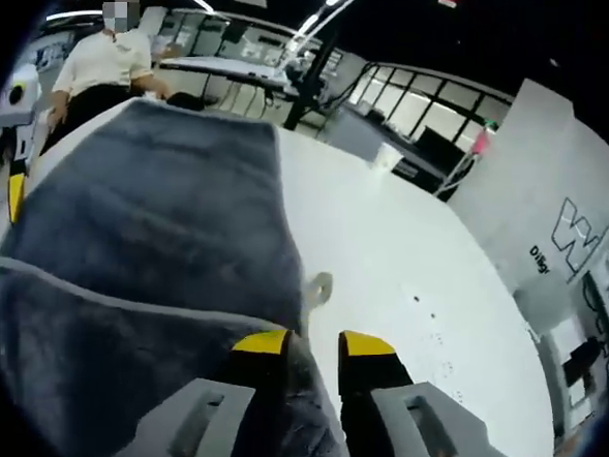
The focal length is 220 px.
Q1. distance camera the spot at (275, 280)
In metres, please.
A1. 0.177 m.

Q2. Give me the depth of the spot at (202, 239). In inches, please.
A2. 6.9 in.

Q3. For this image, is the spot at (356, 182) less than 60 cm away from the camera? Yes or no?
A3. Yes.

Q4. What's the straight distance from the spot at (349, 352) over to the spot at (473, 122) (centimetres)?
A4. 401.5 cm.

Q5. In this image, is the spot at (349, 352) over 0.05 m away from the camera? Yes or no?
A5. Yes.

